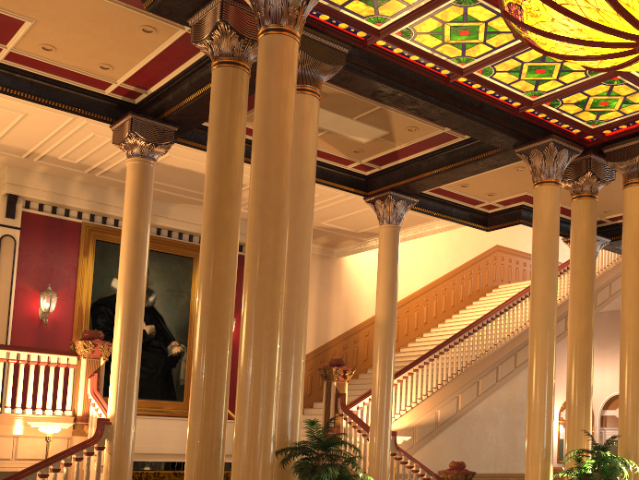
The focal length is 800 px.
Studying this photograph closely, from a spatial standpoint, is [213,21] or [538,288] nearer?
[213,21]

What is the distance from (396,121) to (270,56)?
4.22 metres

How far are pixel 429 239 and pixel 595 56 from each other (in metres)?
12.9

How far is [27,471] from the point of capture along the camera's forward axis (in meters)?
9.25

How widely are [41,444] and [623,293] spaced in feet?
25.8

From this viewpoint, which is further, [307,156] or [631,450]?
[631,450]

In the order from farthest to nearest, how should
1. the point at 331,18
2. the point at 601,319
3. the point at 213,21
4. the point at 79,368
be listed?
the point at 601,319 > the point at 79,368 > the point at 331,18 > the point at 213,21

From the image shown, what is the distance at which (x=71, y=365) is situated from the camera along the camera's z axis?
433 inches

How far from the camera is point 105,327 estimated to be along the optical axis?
49.5 feet

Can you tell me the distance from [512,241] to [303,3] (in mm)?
16499

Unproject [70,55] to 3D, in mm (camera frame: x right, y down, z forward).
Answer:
(-2869, -2063, 9920)

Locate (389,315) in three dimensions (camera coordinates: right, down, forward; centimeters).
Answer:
(114, 120, 1275)

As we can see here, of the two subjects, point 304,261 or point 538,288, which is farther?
point 538,288

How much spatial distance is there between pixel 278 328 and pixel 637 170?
6042 millimetres

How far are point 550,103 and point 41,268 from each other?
30.1 ft

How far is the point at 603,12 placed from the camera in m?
7.25

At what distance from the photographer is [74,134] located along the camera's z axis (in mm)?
12684

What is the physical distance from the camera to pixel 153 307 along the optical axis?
1572cm

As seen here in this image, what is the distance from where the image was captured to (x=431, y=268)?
20.7 metres

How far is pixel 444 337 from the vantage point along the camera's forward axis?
19.1 metres

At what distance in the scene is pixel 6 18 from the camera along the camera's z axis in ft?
30.1

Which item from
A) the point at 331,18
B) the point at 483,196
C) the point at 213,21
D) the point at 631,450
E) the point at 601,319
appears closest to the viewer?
the point at 213,21

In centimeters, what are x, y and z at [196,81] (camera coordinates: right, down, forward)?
(-146, -183, 1005)
